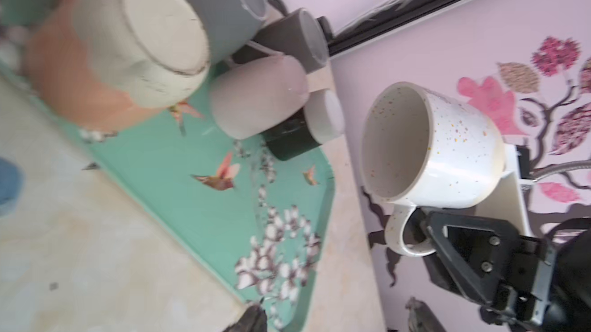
(1) Suppose two grippers wait at opposite side edges of the image. Which one, left or right, has the longer reach to the mug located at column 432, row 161?
Solution: left
(2) To keep clear of the mug, which way should the gripper head, left or right, from the camera's view?
Solution: left
